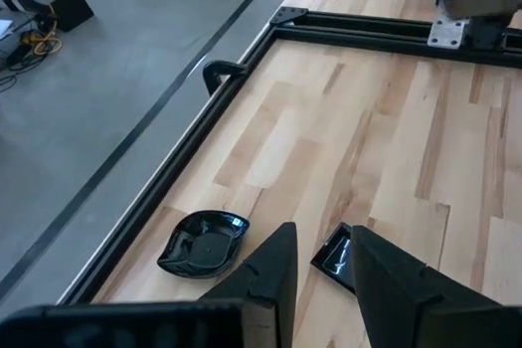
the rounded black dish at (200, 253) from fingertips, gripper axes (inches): 4.8 left, 5.9 down, 8.9 forward
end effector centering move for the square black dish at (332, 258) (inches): 1.1 right, 5.8 down
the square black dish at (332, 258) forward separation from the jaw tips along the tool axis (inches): 8.3
